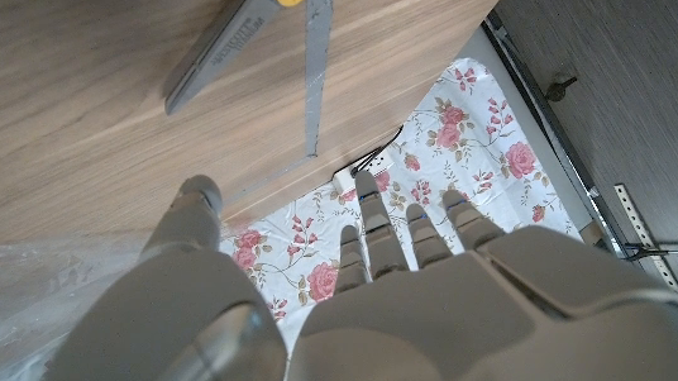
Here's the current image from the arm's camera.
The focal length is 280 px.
Question: What's the 3D distance the point at (x=568, y=0) to the point at (x=529, y=177)?
Answer: 0.947 metres

Question: What distance is the point at (x=478, y=201) from the camera at?
Answer: 0.704 metres

Question: Looking at this photo, is the point at (x=602, y=65) or the point at (x=667, y=47) farther from where the picture was taken?
Answer: the point at (x=602, y=65)

